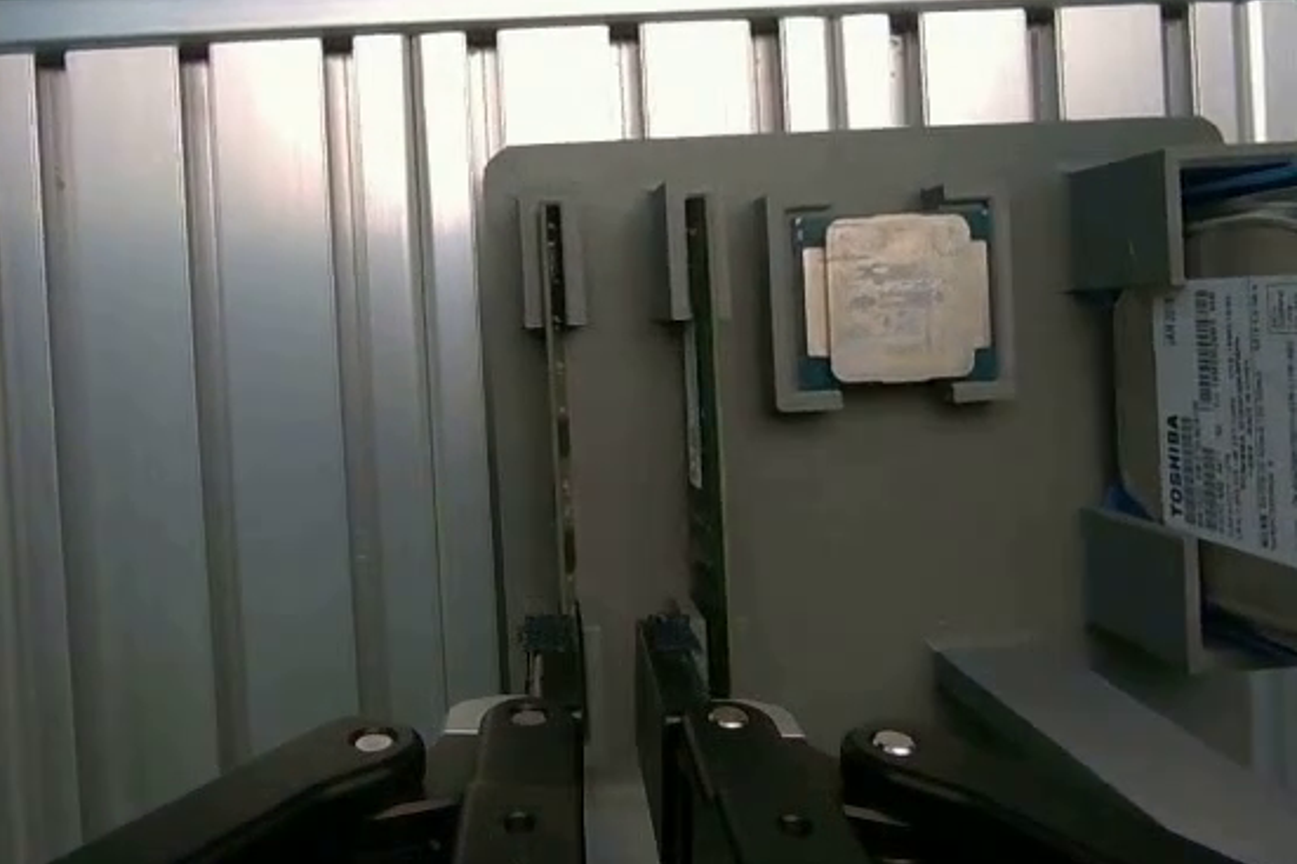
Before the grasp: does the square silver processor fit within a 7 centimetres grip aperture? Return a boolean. true
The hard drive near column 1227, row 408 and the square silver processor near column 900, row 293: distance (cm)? 7.6
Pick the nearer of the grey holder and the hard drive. hard drive
